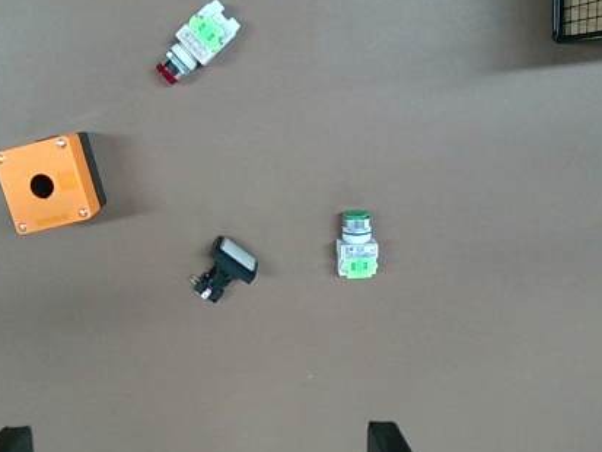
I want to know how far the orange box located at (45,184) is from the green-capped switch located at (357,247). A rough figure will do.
302 millimeters
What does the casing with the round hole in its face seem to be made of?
It seems to be made of plastic.
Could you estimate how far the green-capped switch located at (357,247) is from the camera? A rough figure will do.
569 millimeters
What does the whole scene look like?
Several small electrical-looking parts and an orange box with a round hole lie spread out on a plain greyish-brown surface. Part of a black-framed item with a grid pattern shows in the top right corner. Two dark gripper tips are visible along the bottom edge.
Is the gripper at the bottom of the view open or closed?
It is open.
